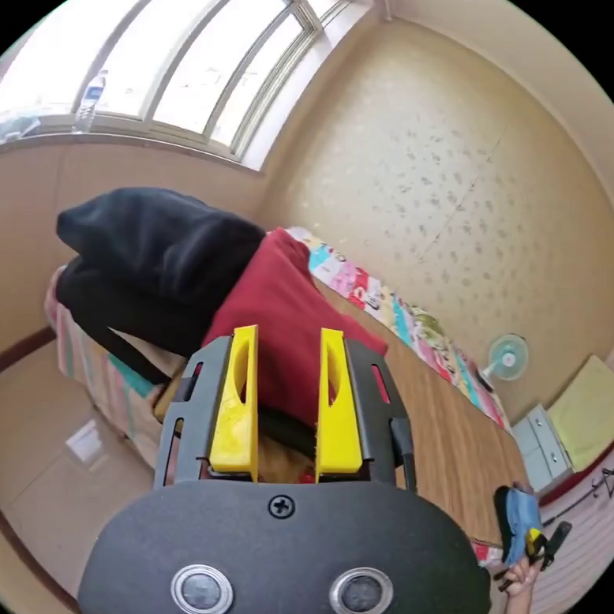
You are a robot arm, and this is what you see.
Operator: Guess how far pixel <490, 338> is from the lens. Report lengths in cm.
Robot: 162.7 cm
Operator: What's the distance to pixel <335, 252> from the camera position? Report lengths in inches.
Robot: 69.6 in
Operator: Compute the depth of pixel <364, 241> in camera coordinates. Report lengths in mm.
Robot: 1745 mm
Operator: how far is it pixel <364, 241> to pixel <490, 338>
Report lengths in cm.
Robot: 144.8 cm
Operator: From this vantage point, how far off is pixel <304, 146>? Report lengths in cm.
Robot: 160.9 cm
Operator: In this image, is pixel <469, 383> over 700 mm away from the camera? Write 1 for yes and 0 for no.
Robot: 1
